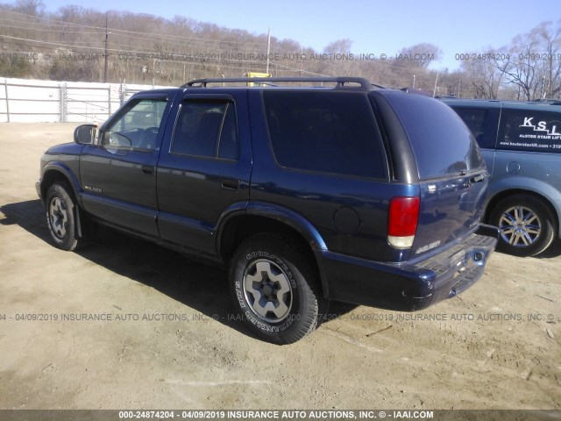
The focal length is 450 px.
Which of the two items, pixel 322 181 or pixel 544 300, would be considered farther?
pixel 544 300

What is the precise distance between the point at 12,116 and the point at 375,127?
23519 mm

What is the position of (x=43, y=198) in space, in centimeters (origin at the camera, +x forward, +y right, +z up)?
(552, -291, 15)

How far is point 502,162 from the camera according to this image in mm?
5559

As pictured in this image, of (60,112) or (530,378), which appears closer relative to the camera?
(530,378)

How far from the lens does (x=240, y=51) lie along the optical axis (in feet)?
198

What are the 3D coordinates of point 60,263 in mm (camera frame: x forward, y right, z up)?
(4887, -2384, -576)

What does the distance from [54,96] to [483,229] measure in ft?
84.7

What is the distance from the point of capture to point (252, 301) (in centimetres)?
356

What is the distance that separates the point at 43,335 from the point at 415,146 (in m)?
3.10

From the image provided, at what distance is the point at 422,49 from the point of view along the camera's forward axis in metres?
30.0

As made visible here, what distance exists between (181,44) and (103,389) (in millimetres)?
73265

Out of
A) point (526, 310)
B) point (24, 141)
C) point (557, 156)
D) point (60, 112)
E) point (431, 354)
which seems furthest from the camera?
point (60, 112)

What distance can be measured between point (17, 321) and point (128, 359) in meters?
1.16

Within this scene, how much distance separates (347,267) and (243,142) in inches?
49.5

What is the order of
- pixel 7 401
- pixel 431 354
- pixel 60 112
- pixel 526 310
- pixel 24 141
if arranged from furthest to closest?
1. pixel 60 112
2. pixel 24 141
3. pixel 526 310
4. pixel 431 354
5. pixel 7 401

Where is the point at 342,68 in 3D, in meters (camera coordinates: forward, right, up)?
(20.56, 2.82, 6.47)

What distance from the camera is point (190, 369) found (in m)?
3.13

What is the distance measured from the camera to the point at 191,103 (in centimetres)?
394

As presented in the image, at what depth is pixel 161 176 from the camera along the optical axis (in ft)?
13.0

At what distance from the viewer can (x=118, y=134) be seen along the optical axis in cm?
457

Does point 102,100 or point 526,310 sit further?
point 102,100

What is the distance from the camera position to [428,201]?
2.87 m
